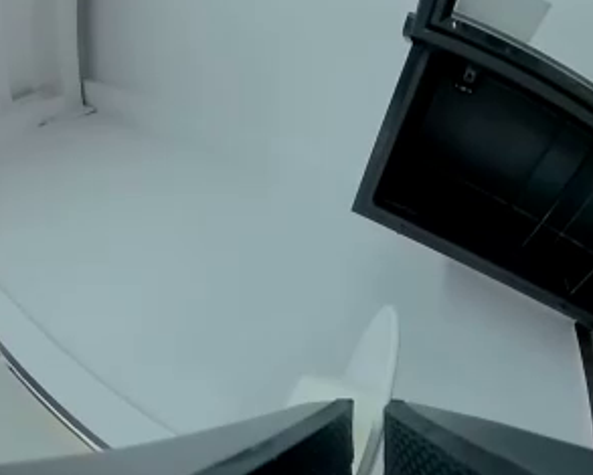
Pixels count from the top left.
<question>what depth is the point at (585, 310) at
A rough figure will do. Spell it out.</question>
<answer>four hundred thirty-six millimetres</answer>
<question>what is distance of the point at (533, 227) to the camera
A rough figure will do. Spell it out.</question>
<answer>six hundred thirty-one millimetres</answer>
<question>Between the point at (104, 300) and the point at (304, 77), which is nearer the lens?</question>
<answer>the point at (104, 300)</answer>
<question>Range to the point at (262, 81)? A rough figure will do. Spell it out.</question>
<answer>one thousand fifty-seven millimetres</answer>
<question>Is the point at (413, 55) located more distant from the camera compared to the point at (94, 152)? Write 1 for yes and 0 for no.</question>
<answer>0</answer>
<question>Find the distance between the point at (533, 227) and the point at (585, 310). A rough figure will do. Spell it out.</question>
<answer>two hundred sixty-seven millimetres</answer>
